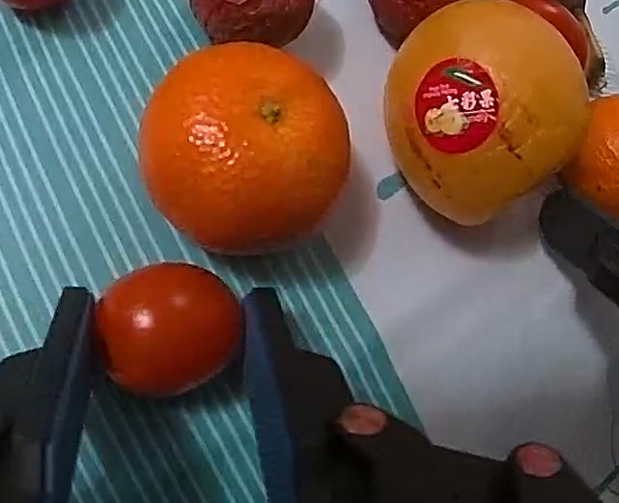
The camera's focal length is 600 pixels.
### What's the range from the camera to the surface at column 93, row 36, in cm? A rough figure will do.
approximately 14 cm

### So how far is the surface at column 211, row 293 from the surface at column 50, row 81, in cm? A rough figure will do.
approximately 7 cm

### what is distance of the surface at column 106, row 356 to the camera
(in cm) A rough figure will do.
approximately 11 cm

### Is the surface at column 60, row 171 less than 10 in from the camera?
yep

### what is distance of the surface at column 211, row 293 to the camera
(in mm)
approximately 114 mm

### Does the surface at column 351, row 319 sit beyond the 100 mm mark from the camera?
yep

